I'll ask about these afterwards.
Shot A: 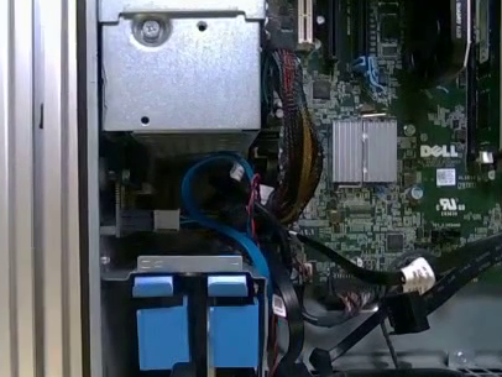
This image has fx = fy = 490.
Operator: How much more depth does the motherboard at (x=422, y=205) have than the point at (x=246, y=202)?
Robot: 3.5 inches
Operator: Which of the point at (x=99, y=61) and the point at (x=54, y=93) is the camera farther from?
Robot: the point at (x=54, y=93)
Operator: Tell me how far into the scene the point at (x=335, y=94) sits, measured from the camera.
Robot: 13.8 inches
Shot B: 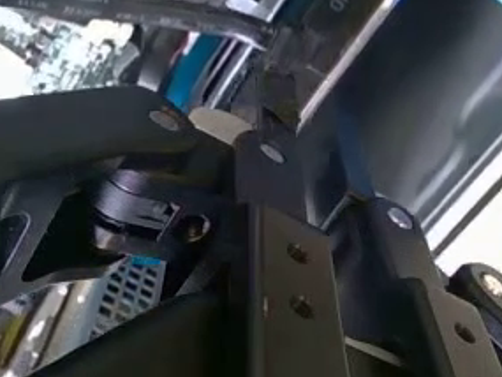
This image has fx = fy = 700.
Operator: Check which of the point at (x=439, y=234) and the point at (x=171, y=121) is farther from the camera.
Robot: the point at (x=439, y=234)
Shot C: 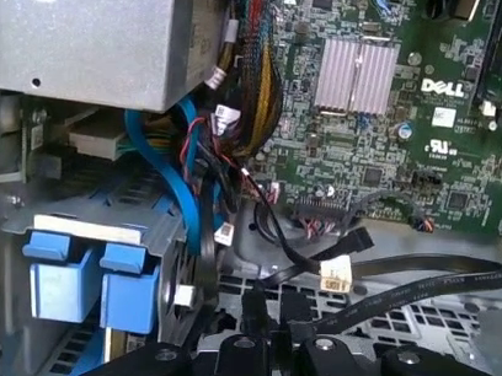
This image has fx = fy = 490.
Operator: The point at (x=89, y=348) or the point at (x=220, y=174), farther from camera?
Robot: the point at (x=89, y=348)
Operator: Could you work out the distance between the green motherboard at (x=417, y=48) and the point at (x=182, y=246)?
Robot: 7.2 inches
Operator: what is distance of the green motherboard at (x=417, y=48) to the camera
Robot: 11.5 inches
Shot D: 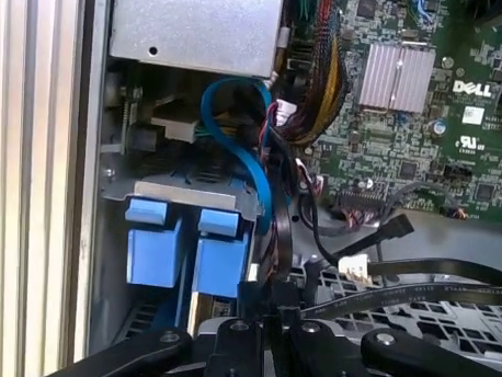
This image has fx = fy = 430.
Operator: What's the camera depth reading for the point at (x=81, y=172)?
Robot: 6.7 inches
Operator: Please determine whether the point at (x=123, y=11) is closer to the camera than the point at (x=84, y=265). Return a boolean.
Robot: true
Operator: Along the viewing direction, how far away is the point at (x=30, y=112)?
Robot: 13.1 inches
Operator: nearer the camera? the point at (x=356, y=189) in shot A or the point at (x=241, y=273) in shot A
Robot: the point at (x=241, y=273) in shot A
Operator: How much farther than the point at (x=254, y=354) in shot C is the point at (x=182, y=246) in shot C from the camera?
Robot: 5.0 inches
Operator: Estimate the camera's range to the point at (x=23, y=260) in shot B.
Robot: 3.6 inches
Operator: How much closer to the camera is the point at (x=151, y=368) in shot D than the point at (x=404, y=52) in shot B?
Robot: 6.9 inches
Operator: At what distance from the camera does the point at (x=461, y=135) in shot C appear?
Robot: 12.1 inches
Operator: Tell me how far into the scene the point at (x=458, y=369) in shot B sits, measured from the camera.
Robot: 3.3 inches
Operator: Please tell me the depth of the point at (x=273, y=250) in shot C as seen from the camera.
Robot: 13.8 inches
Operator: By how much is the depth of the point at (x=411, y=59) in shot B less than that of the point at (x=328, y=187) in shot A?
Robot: 3.1 inches
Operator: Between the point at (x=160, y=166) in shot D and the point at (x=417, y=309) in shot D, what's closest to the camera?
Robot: the point at (x=160, y=166) in shot D
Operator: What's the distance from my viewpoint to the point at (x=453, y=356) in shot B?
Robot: 3.3 inches
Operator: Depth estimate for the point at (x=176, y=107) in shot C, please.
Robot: 9.5 inches
